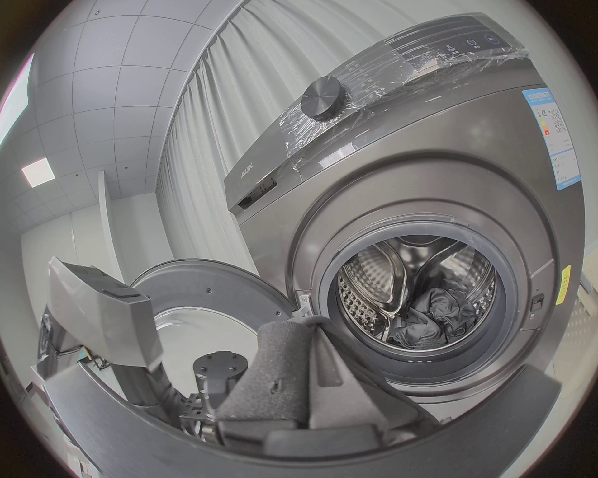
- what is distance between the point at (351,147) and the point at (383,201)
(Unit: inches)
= 2.9
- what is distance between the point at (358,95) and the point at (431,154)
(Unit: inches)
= 4.0
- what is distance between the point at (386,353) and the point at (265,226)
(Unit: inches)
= 14.9
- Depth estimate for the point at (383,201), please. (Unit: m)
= 0.176
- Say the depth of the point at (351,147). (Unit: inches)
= 6.5
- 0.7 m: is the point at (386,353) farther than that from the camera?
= no
